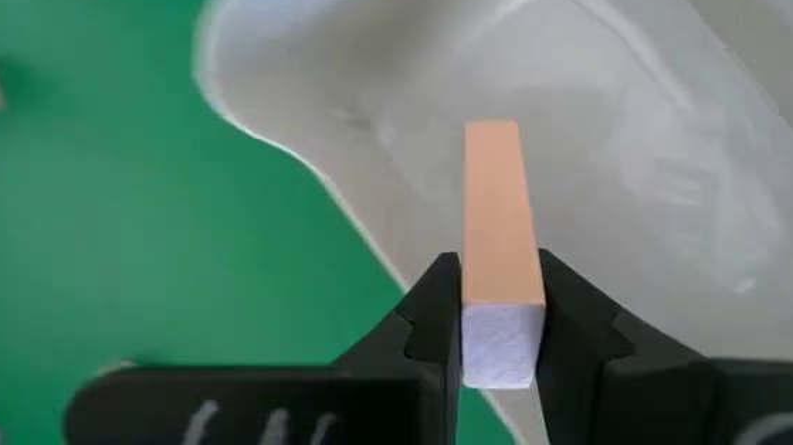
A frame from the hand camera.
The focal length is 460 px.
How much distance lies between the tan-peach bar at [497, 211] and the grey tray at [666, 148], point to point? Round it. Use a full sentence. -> The tan-peach bar at [497, 211] and the grey tray at [666, 148] sit about 10 centimetres from each other.
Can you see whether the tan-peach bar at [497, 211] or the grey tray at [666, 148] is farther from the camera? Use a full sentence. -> Between the tan-peach bar at [497, 211] and the grey tray at [666, 148], the object deeper in the scene is the grey tray.
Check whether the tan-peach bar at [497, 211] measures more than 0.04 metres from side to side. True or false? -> false
